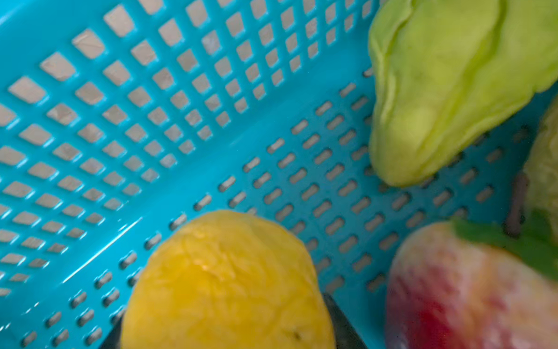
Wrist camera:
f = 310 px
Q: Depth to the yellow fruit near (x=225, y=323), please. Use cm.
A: 6.5
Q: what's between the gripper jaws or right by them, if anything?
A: A yellow fruit
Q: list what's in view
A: A blue plastic basket with a yellow fruit, a light green ridged fruit or vegetable, a red and cream fruit with a stem and leaf, and part of a yellowish-green item at the right edge.
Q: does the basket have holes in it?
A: Yes, lots of them
